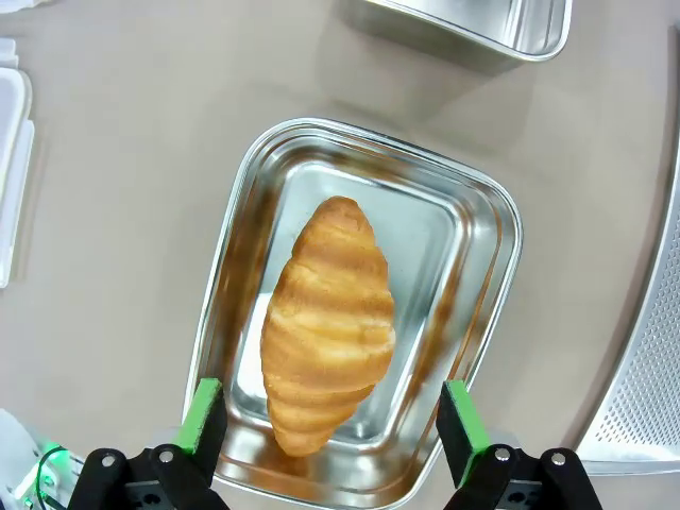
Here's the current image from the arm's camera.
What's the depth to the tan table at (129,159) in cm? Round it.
20 cm
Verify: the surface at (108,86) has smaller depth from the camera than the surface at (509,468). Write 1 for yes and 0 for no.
0
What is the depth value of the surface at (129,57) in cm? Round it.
19 cm
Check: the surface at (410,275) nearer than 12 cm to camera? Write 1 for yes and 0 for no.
0
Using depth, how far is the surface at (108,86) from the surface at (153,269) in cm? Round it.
12 cm
